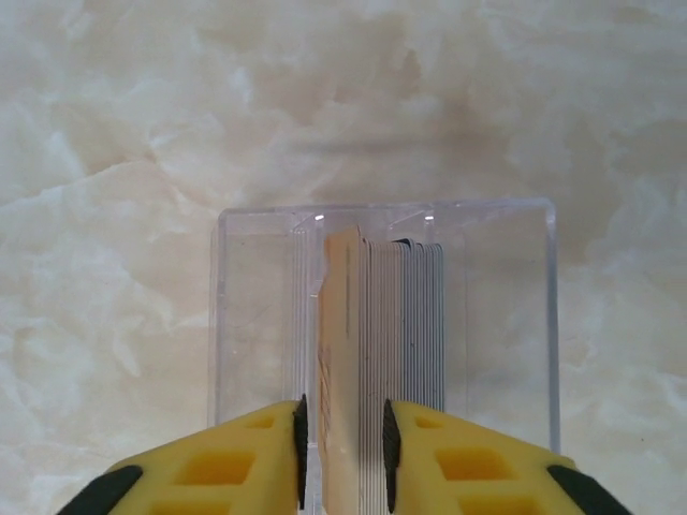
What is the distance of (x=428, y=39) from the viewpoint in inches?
7.36

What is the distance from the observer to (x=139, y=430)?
0.179 metres

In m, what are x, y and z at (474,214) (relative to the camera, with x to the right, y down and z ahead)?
(0.056, -0.021, 0.181)

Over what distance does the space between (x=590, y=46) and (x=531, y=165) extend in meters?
0.060

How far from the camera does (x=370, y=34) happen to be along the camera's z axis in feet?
0.616

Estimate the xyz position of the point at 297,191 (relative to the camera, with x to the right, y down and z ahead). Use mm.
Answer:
(-20, -31, 184)

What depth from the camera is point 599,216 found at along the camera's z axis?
0.180 meters

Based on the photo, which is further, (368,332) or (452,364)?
(452,364)

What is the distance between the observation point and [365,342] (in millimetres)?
115

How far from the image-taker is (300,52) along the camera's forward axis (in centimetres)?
18.8

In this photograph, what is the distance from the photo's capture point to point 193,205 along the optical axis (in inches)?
7.29

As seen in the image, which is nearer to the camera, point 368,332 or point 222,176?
point 368,332

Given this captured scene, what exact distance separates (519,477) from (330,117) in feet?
0.525

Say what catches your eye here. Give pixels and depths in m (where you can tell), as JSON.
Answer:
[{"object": "clear box", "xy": [258, 311]}, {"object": "credit cards", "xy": [376, 311], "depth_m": 0.117}]

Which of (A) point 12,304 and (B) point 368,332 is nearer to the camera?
(B) point 368,332

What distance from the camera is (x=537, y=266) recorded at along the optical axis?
0.179 m

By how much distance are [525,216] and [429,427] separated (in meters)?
0.131

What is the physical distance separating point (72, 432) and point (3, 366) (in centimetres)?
4.3
